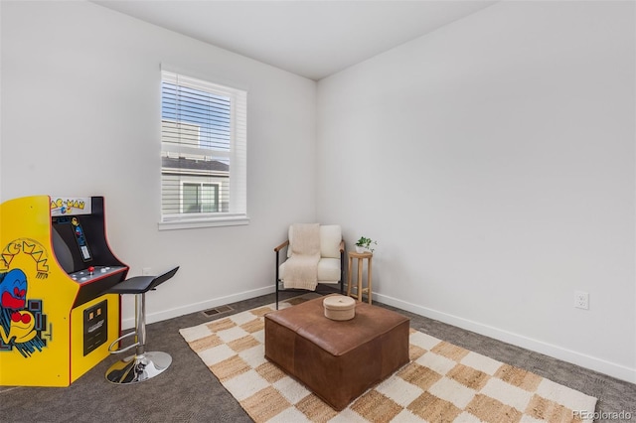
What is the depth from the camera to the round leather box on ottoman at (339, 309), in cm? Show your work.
Edge pixels: (322, 306), (355, 306)
True size across the view ≈ 21.8 cm
Size in the image = 355 - 322 = 33 px
Focal length ≈ 300 px
Depth = focal length * true size / size in the image = 300 * 21.8 / 33 = 198.2 cm
